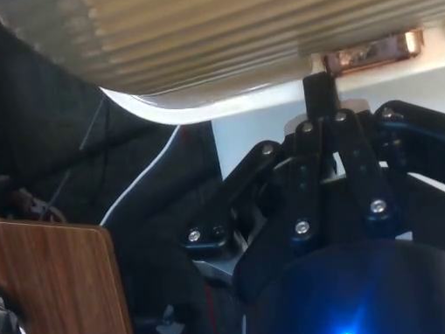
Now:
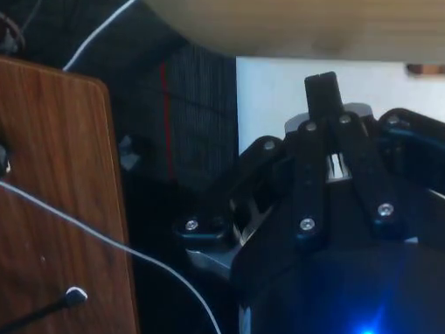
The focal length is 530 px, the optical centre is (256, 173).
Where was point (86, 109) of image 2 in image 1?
[91, 259]
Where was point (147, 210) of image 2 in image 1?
out of view
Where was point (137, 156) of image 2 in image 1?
[181, 326]
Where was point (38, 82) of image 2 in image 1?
[45, 239]
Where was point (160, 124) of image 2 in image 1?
[200, 287]
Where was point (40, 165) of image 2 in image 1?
[53, 330]
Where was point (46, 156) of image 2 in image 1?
[58, 319]
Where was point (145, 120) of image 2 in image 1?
[185, 284]
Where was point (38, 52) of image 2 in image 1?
hidden
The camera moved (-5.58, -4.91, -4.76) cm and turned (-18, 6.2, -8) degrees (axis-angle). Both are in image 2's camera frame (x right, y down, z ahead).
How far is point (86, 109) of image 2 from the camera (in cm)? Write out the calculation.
Same point in image 1: (91, 259)
Lens distortion: small
Corrected for the turn = (91, 259) rotated by (18, -6.2, 8) degrees = (25, 62)
Shift in x = 25 - 86 = -61 px
Pixels from centre = 25 - 256 = -231 px
Depth = (focal length × move right - pixels from centre × move ahead) / shift = (530 × (-5.58) - (-231) × (-4.76)) / (-61) = (-2957.4 - 1099.56) / (-61) = -4056.96 / (-61) = 66.5 cm
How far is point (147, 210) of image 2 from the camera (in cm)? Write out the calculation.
Same point in image 1: out of view, so can't triangulate
Estimated depth ≈ 173.8 cm
